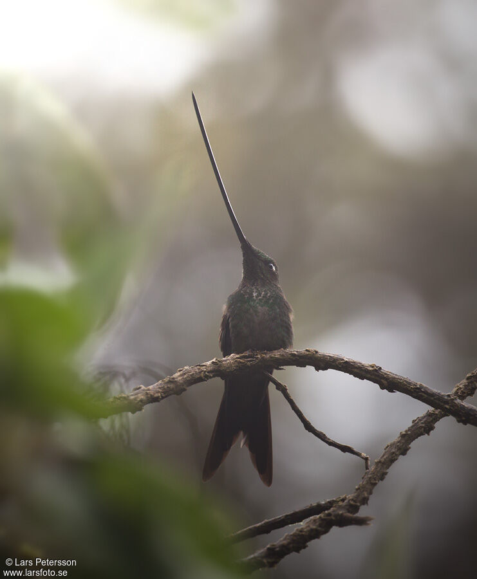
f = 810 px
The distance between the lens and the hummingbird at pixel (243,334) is 441 mm.
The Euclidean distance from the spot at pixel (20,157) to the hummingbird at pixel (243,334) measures 281 mm.
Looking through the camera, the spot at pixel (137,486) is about 165 mm away.
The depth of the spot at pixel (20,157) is 169 mm.
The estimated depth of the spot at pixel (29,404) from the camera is 164 mm.
